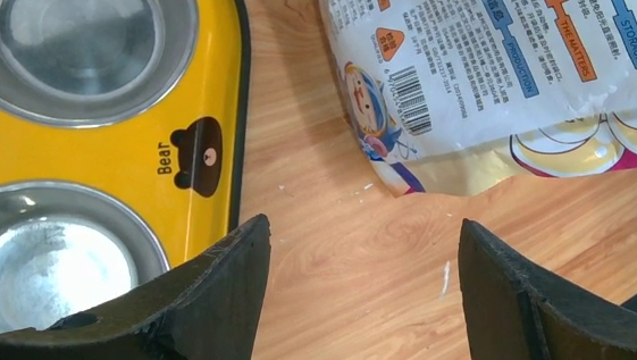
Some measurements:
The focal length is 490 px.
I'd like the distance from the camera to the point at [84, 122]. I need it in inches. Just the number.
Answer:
11.9
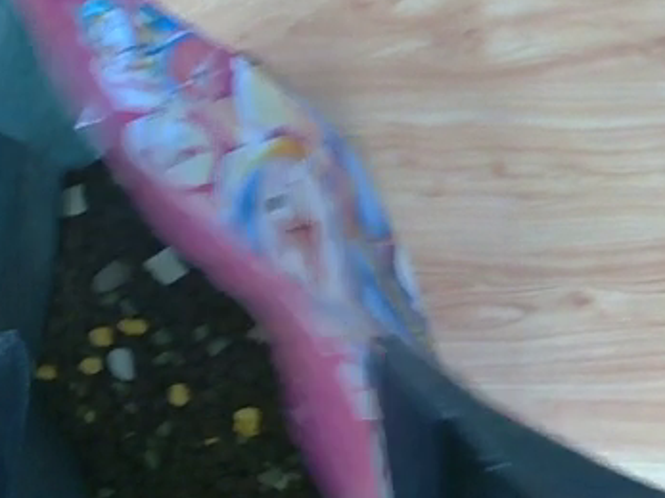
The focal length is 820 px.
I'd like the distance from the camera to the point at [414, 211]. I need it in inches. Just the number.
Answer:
18.9
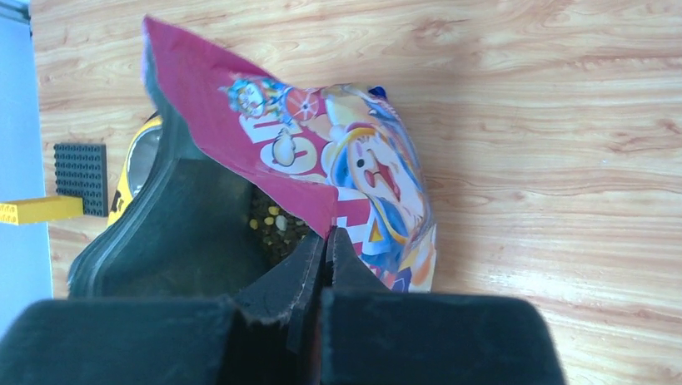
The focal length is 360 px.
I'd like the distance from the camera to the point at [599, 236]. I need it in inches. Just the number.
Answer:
14.2
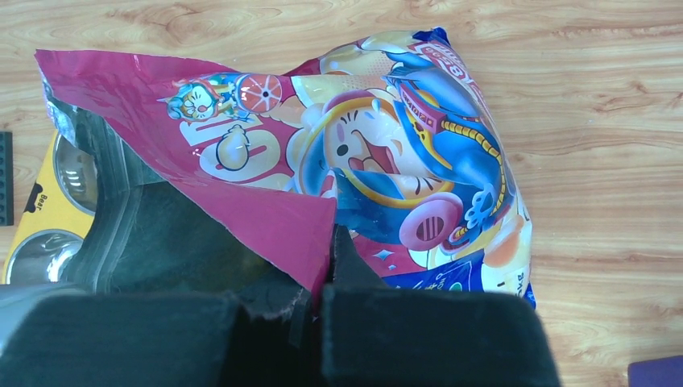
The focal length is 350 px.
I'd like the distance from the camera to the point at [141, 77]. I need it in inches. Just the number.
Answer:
5.8
